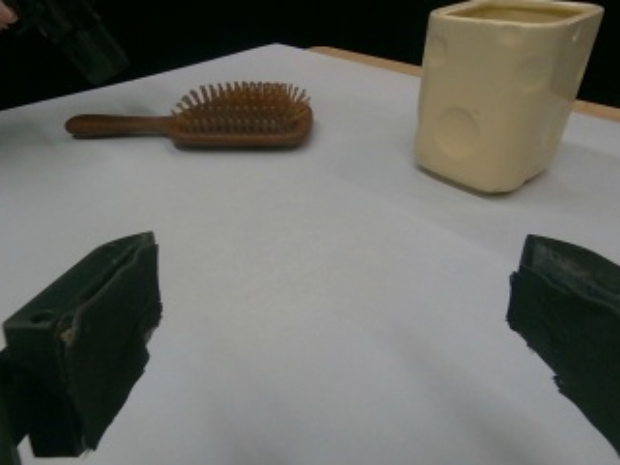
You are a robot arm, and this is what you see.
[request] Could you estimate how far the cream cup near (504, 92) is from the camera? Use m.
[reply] 0.249 metres
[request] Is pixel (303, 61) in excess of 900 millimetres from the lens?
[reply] no
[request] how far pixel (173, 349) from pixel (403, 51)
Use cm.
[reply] 159.3 centimetres
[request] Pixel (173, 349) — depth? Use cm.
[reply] 19.8 centimetres
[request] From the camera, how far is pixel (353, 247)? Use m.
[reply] 0.256 metres
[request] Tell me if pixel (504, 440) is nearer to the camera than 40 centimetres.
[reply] yes
